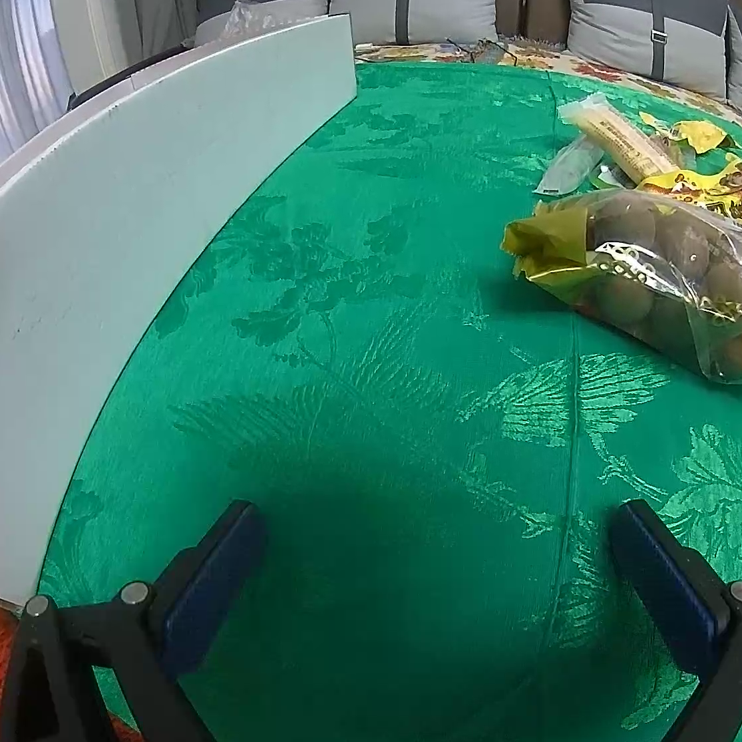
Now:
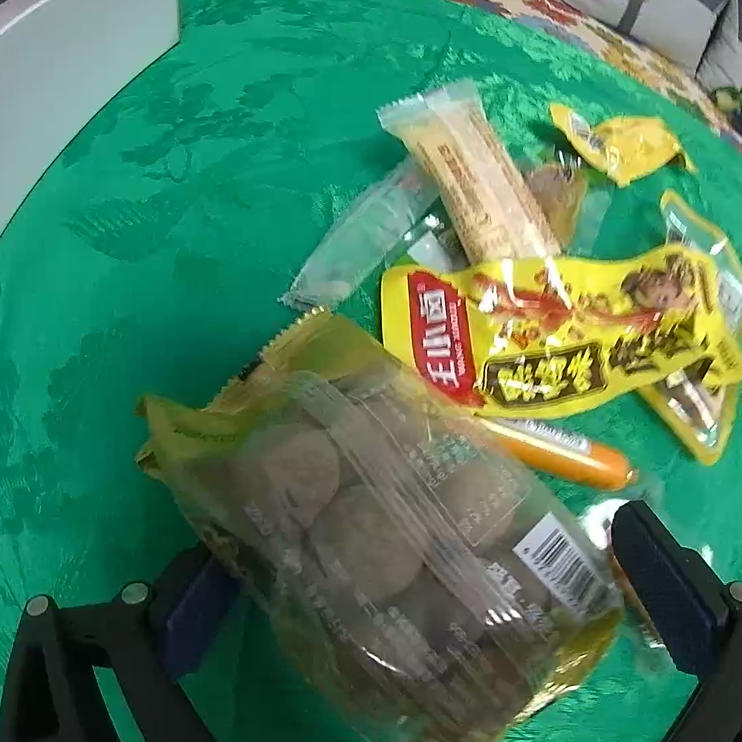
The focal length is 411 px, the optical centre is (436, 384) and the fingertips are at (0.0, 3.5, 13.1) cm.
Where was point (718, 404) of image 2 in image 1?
out of view
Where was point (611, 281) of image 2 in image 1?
[713, 183]
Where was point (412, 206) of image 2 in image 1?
[590, 157]
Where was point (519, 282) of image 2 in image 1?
[667, 185]
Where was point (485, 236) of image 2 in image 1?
[641, 162]
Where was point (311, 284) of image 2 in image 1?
[551, 184]
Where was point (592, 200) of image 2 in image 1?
[685, 157]
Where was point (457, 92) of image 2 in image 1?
[595, 100]
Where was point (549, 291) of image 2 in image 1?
[684, 187]
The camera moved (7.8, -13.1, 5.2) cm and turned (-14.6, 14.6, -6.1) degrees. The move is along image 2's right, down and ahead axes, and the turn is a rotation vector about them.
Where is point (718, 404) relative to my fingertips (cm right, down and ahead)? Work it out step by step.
Same point in image 1: out of view, so can't triangulate
Estimated depth ≈ 16.1 cm
Right of the camera ≈ 13.4 cm
Down from the camera ≈ 1.0 cm
Offset = (right, down, depth) - fingertips = (13.4, 1.0, 16.1) - (0.0, 3.5, 13.1) = (13.4, -2.5, 3.0) cm
Between the fingers? no
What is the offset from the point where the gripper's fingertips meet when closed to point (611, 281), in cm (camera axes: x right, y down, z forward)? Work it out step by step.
Same point in image 1: (713, 183)
Lens distortion: too large to triangulate
Estimated depth ≈ 15.7 cm
Right of the camera ≈ 7.3 cm
Down from the camera ≈ -4.3 cm
Offset = (right, down, depth) - fingertips = (7.3, -4.3, 15.7) - (0.0, 3.5, 13.1) = (7.3, -7.8, 2.6) cm
Between the fingers? no
